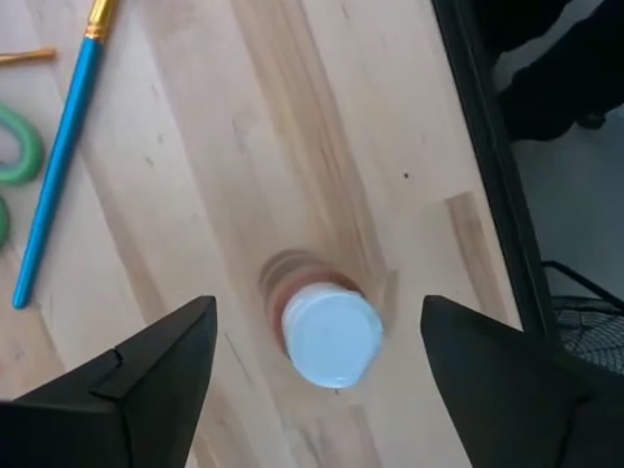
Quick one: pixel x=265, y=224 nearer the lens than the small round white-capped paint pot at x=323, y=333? no
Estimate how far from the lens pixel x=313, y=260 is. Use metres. about 0.215 metres
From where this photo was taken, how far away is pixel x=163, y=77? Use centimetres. about 19.6 centimetres
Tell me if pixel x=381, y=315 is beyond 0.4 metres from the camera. no
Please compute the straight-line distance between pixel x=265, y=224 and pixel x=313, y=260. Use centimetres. about 3.1 centimetres
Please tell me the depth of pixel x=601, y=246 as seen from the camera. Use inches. about 46.6 inches
